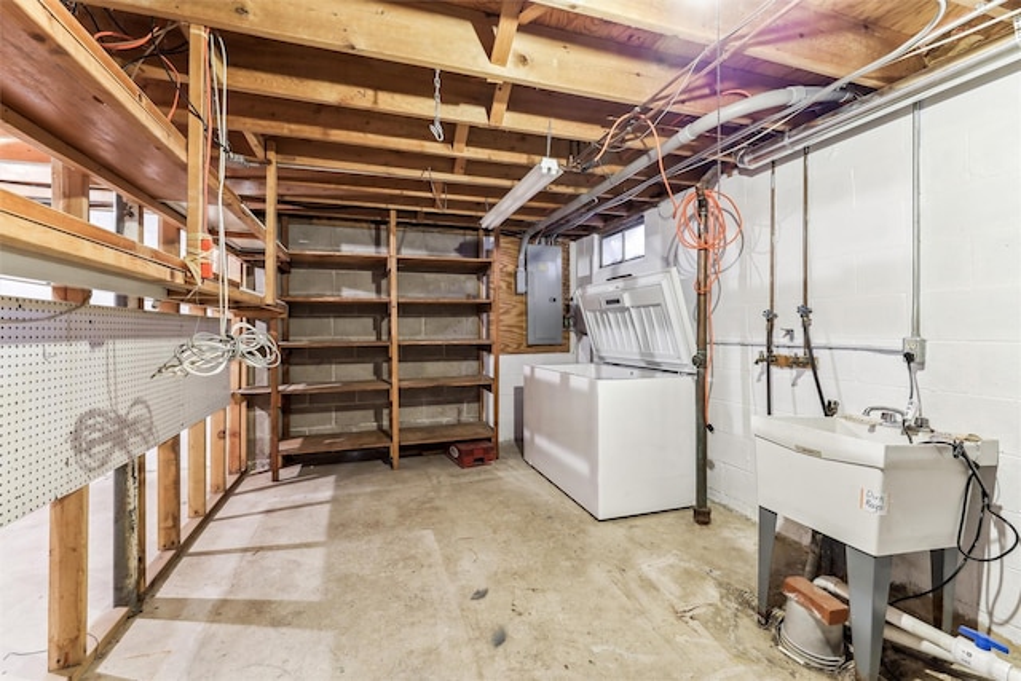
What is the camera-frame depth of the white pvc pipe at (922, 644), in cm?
140.5
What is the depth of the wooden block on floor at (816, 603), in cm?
146.2
